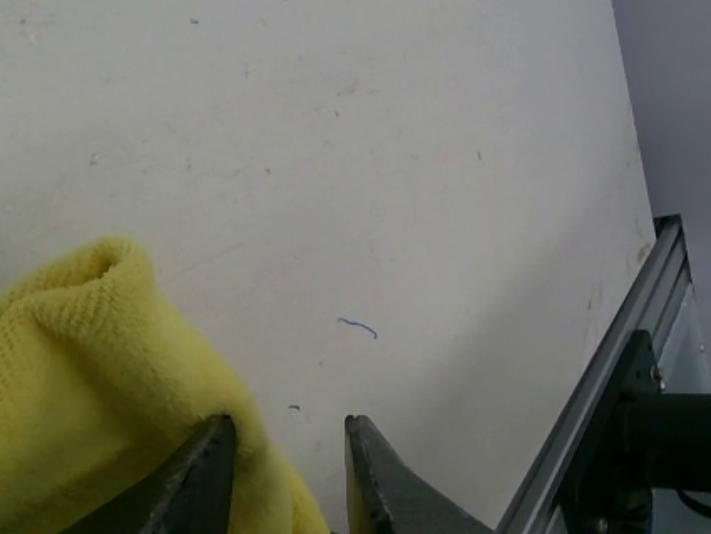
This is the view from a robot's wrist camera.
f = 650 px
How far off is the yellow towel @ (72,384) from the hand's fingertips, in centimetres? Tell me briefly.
Roughly 4.8 cm.
